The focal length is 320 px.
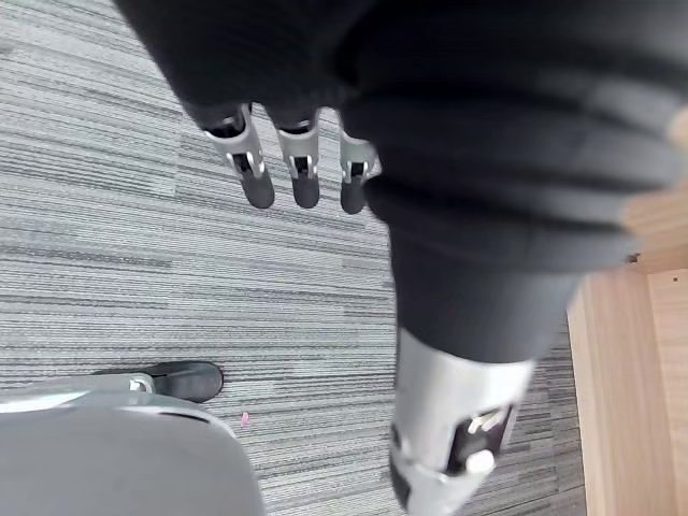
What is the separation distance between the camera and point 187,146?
59.6 centimetres

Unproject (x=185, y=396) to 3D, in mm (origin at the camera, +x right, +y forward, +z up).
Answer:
(-266, 516, -207)

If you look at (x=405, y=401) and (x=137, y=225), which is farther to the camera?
(x=137, y=225)

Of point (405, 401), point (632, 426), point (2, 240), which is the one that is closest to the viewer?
point (405, 401)

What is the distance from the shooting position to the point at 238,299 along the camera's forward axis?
0.589 metres

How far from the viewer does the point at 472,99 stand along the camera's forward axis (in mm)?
41

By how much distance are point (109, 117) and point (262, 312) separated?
1.374 feet

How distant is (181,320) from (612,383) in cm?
114.2

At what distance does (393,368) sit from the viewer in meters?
0.709

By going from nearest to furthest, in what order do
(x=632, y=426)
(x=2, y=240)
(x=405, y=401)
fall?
(x=405, y=401), (x=2, y=240), (x=632, y=426)

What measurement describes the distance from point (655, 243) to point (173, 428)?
1081 millimetres

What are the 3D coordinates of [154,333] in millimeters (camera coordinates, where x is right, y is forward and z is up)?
(-319, 523, -109)

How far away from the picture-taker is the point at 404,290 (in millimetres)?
62

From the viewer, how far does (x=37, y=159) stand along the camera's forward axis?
49.3cm

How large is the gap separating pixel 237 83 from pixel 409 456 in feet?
0.289

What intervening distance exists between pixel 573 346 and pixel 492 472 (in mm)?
450

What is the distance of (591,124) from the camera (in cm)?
3.9

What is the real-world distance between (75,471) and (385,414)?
2.096ft

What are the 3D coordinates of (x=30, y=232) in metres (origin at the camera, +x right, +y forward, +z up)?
(-0.475, 0.475, 0.049)

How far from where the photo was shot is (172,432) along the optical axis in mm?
150

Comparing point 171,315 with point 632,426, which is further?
point 632,426

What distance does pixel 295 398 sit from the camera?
0.607 metres

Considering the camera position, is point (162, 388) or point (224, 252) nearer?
point (162, 388)
